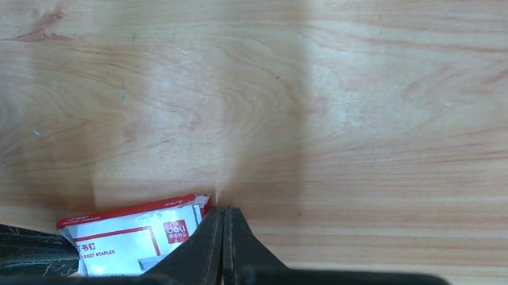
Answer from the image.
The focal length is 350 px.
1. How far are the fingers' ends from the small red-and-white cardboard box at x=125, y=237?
about 1.5 in
